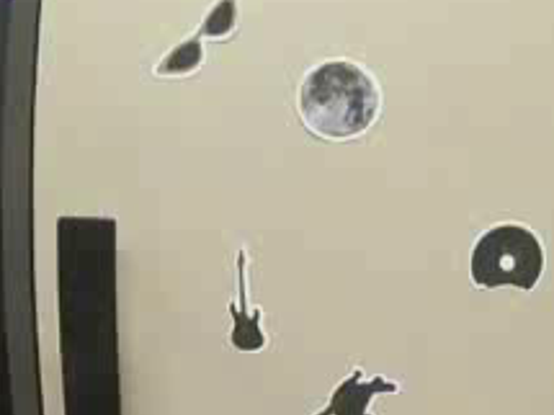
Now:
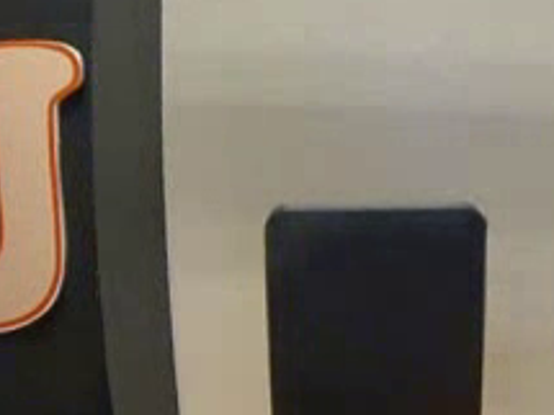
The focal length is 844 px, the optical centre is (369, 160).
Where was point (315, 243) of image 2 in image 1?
[74, 235]
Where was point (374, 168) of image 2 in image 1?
[101, 215]
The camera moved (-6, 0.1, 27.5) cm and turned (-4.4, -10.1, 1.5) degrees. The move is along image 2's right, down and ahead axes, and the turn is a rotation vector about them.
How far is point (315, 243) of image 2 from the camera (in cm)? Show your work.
In image 1: (74, 235)
Lens distortion: too large to triangulate
Depth ≈ 11.0 cm
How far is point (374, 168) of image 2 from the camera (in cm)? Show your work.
In image 1: (101, 215)
Lens distortion: too large to triangulate
Depth ≈ 14.2 cm
